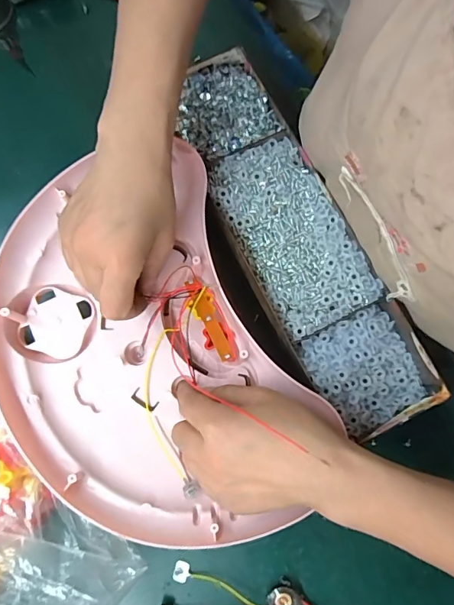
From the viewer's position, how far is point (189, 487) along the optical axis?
336 mm

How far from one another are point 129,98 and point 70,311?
0.18 meters

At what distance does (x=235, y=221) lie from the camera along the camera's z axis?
395 mm

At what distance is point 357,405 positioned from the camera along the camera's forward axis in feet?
1.19

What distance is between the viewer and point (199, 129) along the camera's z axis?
0.41 m

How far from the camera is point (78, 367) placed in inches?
14.41

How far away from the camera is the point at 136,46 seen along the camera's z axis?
29.3 centimetres

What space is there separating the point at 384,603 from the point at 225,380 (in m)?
0.24

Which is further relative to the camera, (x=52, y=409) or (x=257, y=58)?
(x=257, y=58)

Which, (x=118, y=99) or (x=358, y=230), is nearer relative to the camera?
(x=118, y=99)

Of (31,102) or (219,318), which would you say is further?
(31,102)

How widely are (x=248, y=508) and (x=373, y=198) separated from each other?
0.23 meters

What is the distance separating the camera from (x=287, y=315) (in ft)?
1.22

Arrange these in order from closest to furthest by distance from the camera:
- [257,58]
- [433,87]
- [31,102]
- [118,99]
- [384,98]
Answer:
1. [433,87]
2. [384,98]
3. [118,99]
4. [31,102]
5. [257,58]

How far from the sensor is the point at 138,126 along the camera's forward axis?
0.30m

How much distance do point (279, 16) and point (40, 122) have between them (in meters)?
0.70

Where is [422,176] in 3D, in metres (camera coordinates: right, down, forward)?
(0.102, -0.066, 0.220)

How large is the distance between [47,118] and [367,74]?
1.586 ft

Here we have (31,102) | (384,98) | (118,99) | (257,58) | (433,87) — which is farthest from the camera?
(257,58)

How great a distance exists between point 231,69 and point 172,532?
16.32 inches

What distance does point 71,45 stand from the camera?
53.9 cm

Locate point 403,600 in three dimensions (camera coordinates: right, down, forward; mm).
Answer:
(156, 263, 365)

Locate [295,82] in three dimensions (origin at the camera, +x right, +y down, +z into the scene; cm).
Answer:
(12.9, -41.3, 80.1)
